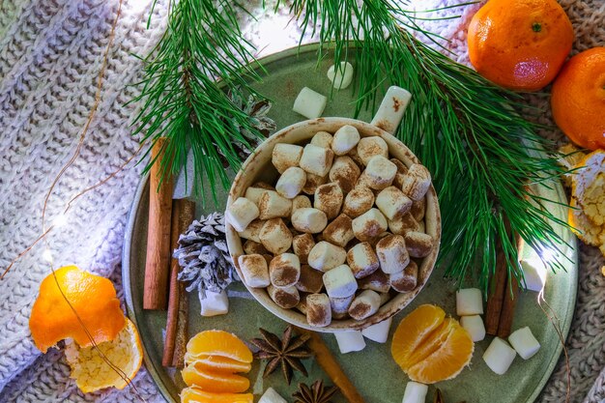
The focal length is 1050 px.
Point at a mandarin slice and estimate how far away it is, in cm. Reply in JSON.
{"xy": [431, 345], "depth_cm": 54.7}
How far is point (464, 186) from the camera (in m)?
0.539
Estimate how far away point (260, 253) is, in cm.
51.2
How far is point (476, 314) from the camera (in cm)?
55.3
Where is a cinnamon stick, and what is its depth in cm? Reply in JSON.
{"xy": [157, 235], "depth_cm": 56.4}
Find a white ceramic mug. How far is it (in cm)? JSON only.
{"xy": [271, 174], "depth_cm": 52.9}
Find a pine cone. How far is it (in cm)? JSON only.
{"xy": [206, 256], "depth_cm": 54.3}
